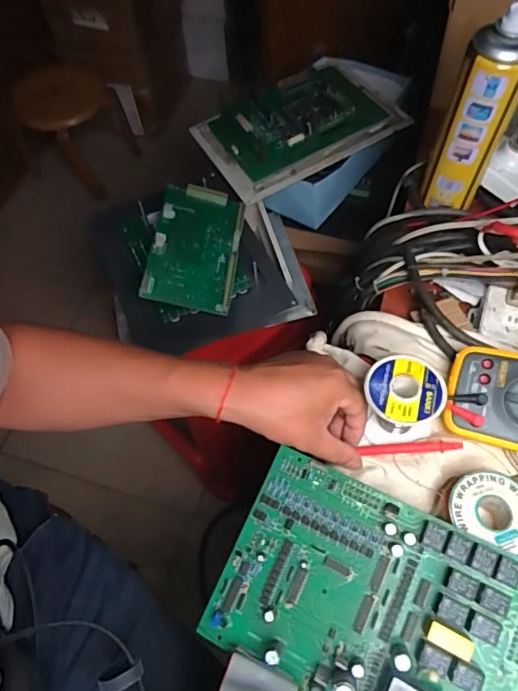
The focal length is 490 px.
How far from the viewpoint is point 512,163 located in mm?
592

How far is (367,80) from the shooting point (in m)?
0.864

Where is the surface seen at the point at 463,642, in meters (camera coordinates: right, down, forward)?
(0.140, 0.203, 0.336)

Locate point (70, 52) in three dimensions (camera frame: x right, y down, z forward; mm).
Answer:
(-527, -818, 1376)

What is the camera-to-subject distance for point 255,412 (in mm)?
398

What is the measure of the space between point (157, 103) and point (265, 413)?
1.446 meters

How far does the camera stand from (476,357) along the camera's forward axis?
0.440m

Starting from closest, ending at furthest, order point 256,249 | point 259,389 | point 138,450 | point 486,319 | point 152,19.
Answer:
point 259,389, point 486,319, point 256,249, point 138,450, point 152,19

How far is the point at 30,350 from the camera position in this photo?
399 millimetres

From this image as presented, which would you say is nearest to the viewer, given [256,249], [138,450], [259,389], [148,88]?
[259,389]

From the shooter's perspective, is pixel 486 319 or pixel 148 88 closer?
pixel 486 319

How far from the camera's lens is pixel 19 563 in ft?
1.457

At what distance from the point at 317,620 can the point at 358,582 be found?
1.67 inches

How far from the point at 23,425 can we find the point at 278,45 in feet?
5.121

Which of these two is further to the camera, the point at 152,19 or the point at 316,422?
the point at 152,19

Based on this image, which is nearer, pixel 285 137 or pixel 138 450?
pixel 285 137

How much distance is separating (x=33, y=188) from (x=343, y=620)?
1.525m

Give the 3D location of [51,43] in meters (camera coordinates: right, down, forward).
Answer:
(-0.568, -0.829, 1.351)

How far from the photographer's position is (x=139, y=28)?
4.421 feet

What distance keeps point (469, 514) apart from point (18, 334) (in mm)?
389

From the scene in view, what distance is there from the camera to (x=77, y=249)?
154.2cm

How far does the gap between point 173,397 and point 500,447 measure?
0.949ft

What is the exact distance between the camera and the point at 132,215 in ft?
2.534
